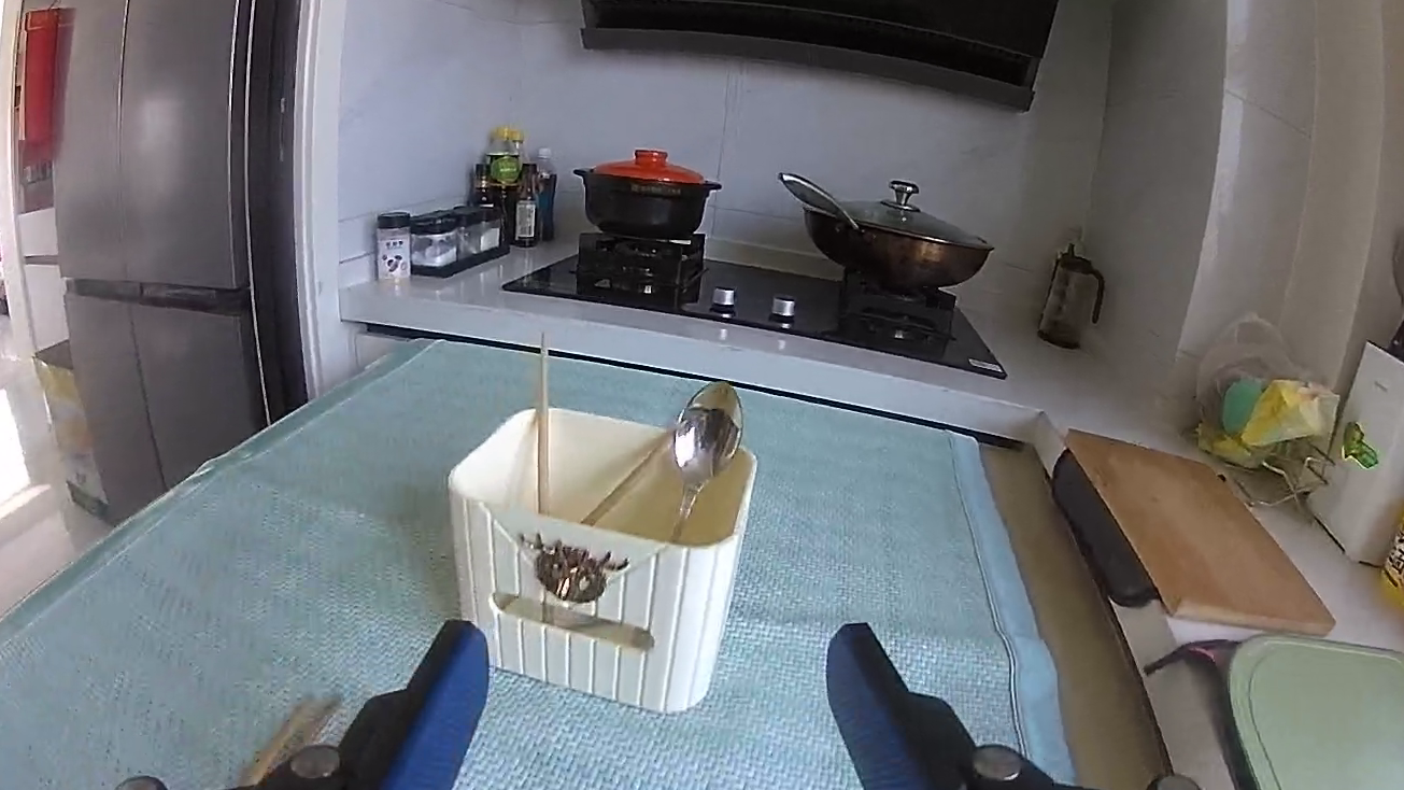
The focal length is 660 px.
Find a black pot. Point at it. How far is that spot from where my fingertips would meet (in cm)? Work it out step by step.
Where the fingertips would meet: pixel (660, 637), depth ≈ 12.9 cm
Black pot: pixel (632, 207), depth ≈ 101.5 cm
Ahead = object depth − fingertip depth = 101.5 − 12.9 = 88.6 cm
Right of the fingertips ≈ -3.8 cm
Down from the fingertips ≈ -43.5 cm
Total distance = √(ahead² + right² + down²) = √(88.6² + (-3.8)² + (-43.5)²) = 98.8 cm
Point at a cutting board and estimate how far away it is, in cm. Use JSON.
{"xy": [1205, 552], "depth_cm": 41.5}
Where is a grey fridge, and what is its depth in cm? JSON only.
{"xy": [166, 216], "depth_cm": 91.2}
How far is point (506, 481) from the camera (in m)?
0.413
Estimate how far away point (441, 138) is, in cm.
109.1
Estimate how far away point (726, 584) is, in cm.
33.9
